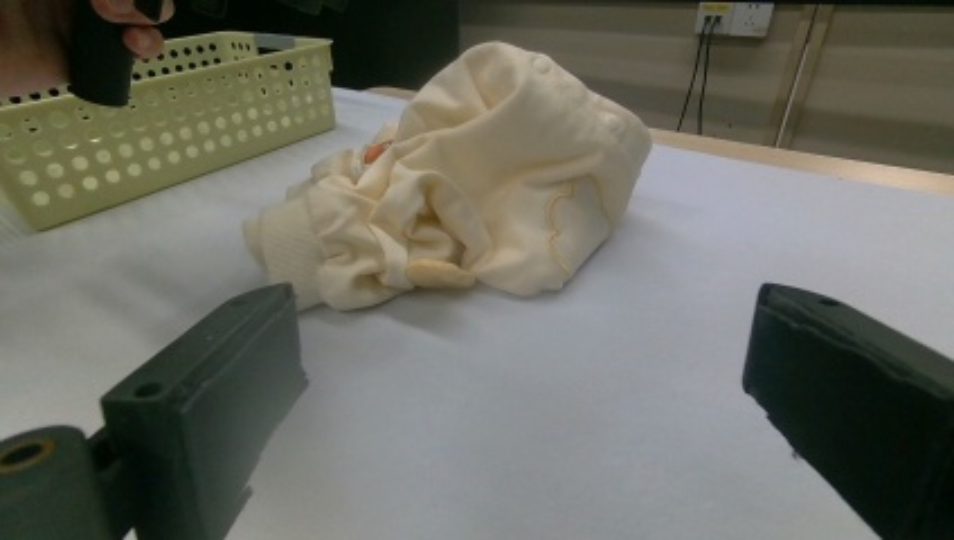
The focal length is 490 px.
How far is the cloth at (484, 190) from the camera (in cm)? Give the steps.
Real size ≈ 17.9 cm
Edge pixels: (334, 304), (605, 100)
Size in pixels = √((605 − 334)² + (304 − 100)²) = 339 px
Depth = focal length × real size / size in pixels = 490 × 17.9 / 339 = 25.9 cm
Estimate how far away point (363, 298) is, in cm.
24.3
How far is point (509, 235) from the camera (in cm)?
25.4
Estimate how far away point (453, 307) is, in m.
0.251
